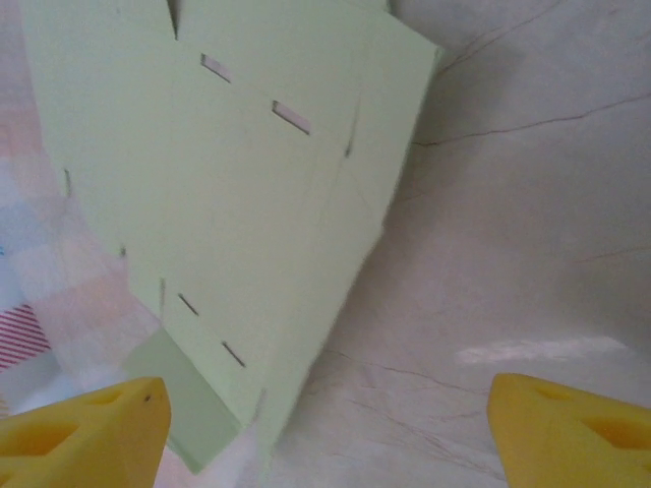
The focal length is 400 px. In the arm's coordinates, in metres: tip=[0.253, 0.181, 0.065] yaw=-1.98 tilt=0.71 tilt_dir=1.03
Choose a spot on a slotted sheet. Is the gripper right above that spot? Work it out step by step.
Slotted sheet: pixel (225, 183)
Where the gripper would land: (433, 305)
Offset right in the image ≈ -0.104 m
Offset up in the image ≈ 0.027 m
Image right, in the arm's axes = (cos(yaw), sin(yaw)) = (cos(-1.98), sin(-1.98)) = (-0.398, -0.917)
Image up, in the arm's axes = (-sin(yaw), cos(yaw)) = (0.917, -0.398)
Move = offset right * image right + offset up * image up = -0.104 * (-0.398, -0.917) + 0.027 * (0.917, -0.398) = (0.066, 0.085) m
New position = tip + move = (0.253, 0.181) + (0.066, 0.085) = (0.319, 0.266) m
Distance to move = sqrt(0.066^2 + 0.085^2) = 0.108 m
Lined up (within 0.02 m)? 0.108 >= 0.02, so no
